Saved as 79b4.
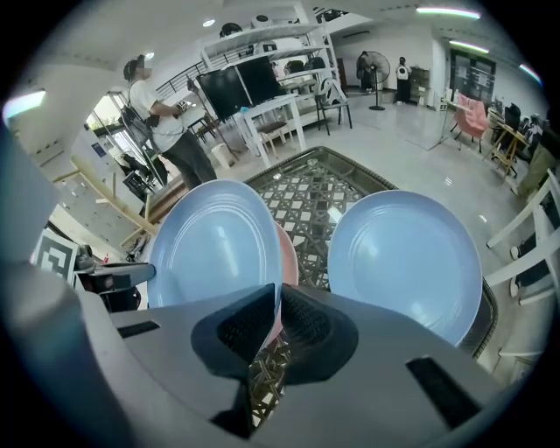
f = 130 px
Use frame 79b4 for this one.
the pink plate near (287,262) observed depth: 179 mm
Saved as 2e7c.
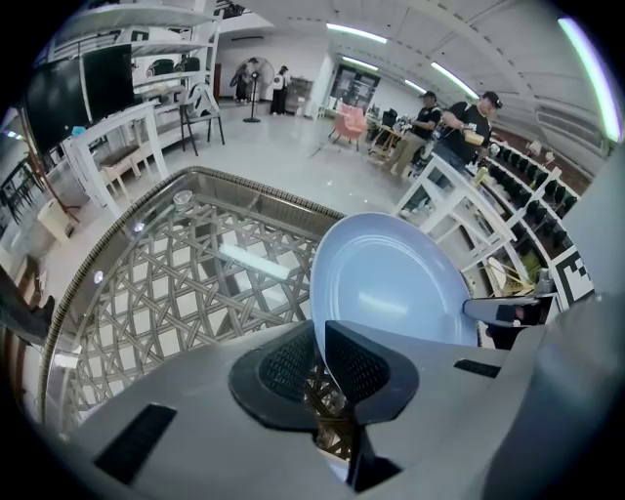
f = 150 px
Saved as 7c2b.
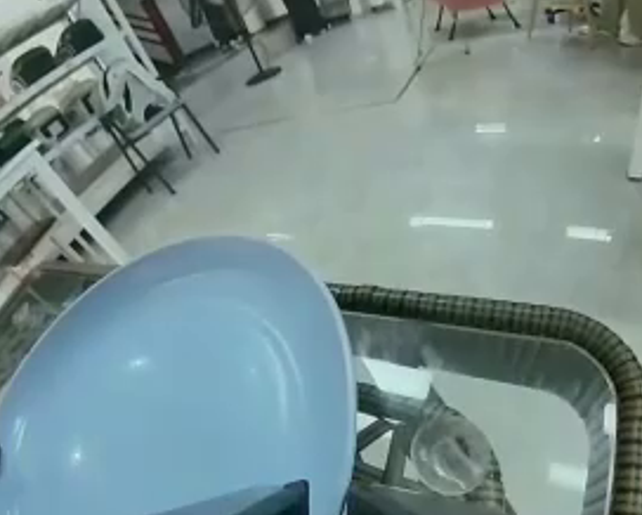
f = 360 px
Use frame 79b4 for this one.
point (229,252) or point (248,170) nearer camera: point (229,252)
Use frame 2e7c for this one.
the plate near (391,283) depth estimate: 159 mm
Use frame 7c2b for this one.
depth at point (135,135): 1981 mm
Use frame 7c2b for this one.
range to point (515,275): 910 mm
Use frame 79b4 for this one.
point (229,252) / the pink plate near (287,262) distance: 80 mm
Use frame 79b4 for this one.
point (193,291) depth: 142 mm
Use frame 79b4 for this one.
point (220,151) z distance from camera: 1887 mm
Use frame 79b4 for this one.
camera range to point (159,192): 2300 mm
